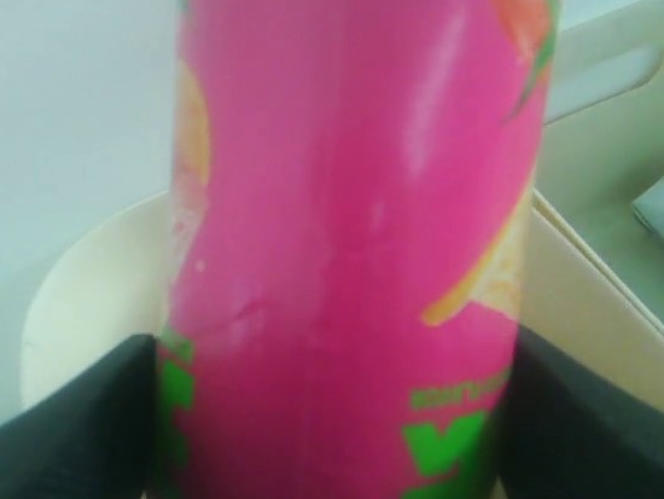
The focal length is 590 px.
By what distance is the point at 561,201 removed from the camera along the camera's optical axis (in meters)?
0.35

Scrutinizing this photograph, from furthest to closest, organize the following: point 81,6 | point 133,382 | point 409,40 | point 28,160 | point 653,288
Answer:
point 653,288 > point 28,160 > point 81,6 > point 133,382 > point 409,40

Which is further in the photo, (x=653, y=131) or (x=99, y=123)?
(x=653, y=131)

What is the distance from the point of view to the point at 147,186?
0.24 metres

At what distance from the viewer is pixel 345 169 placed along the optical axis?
0.08 metres

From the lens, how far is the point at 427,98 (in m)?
0.08

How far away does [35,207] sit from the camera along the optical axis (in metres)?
0.22

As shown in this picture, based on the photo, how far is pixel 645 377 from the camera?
0.18m

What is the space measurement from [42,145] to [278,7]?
0.16m

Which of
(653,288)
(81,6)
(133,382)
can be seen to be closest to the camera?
(133,382)

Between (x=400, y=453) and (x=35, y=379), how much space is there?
16.4 cm

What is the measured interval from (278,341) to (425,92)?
1.56 inches

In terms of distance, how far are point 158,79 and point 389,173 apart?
153 mm

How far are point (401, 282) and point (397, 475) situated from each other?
2.6 centimetres

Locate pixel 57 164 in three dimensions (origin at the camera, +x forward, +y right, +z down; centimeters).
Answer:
(21.3, -9.9, -3.0)

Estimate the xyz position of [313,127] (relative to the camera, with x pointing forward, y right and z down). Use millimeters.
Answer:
(79, -3, -16)

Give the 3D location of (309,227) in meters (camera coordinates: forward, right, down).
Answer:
(0.081, -0.003, -0.003)

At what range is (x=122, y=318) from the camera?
250mm

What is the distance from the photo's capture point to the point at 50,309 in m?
0.22

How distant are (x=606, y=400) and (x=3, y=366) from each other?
0.869ft

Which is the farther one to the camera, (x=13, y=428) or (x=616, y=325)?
(x=616, y=325)

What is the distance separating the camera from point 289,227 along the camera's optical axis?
0.267 feet

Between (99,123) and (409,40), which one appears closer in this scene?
(409,40)
